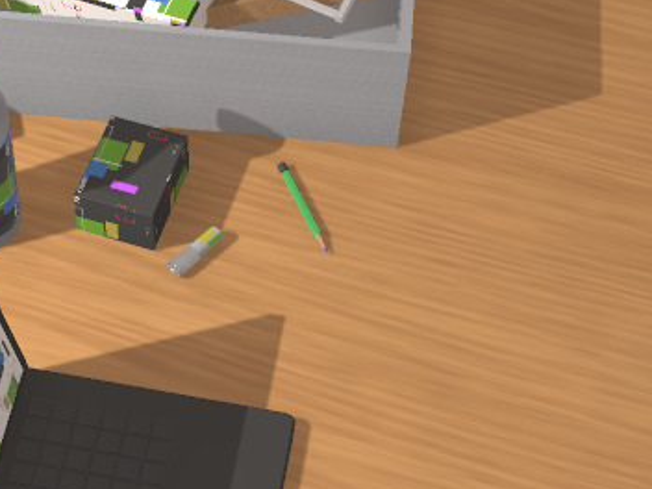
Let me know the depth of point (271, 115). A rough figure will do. 1.5 m
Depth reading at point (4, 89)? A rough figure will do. 1.5 m
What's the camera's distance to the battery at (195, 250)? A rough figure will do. 1.4 m
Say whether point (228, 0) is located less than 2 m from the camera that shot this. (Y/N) Y
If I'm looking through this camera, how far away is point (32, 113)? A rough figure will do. 1.5 m
